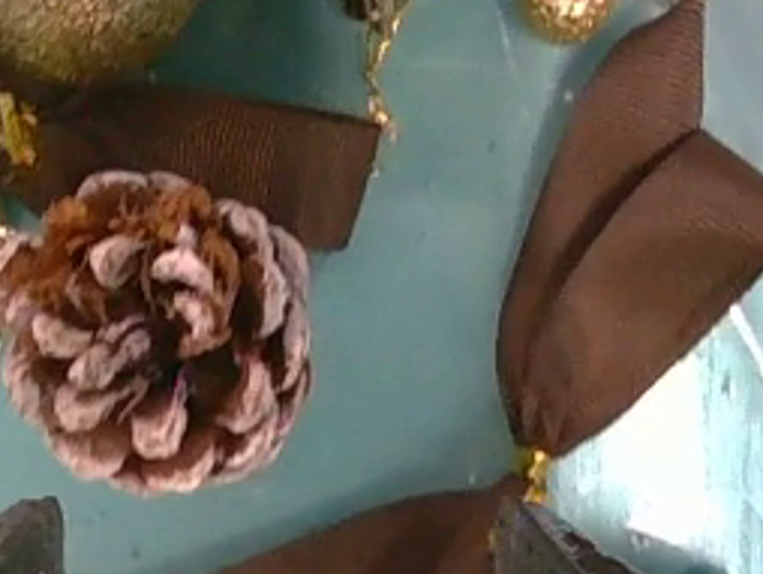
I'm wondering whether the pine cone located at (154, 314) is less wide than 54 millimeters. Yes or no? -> yes
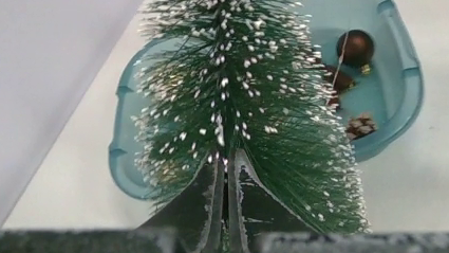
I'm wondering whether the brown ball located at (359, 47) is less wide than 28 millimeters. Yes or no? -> no
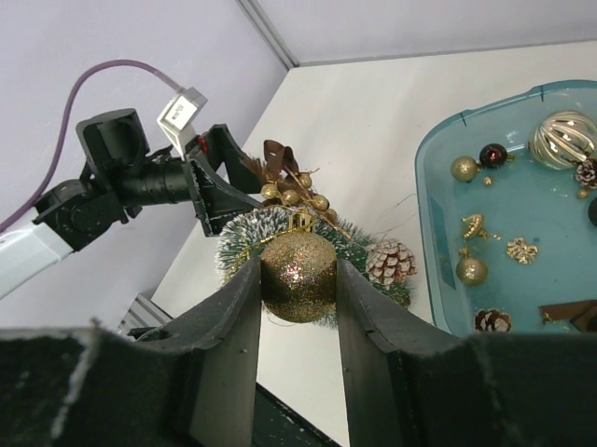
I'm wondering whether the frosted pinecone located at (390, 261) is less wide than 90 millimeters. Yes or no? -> yes
